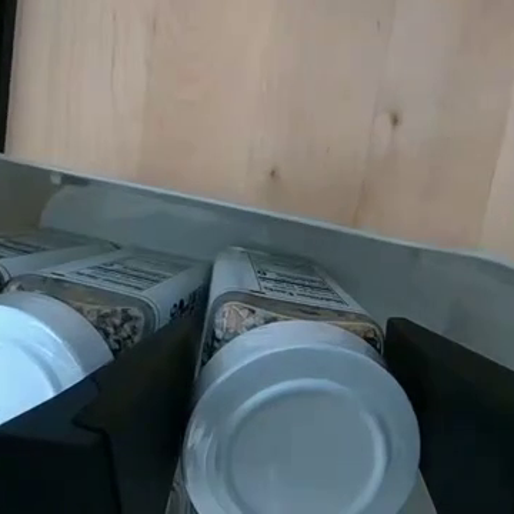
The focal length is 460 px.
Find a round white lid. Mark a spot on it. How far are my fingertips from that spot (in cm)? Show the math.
Where the fingertips would meet: at (293, 342), depth ≈ 11.0 cm
Round white lid: at (301, 440), depth ≈ 7.8 cm
Ahead = object depth - fingertip depth = 7.8 - 11.0 = -3.2 cm
Right of the fingertips ≈ -0.1 cm
Down from the fingertips ≈ 1.1 cm
Total distance = √(ahead² + right² + down²) = √((-3.2)² + (-0.1)² + 1.1²) = 3.4 cm
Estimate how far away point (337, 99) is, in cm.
17.8
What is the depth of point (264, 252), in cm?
18.7
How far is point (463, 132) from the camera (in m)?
0.17
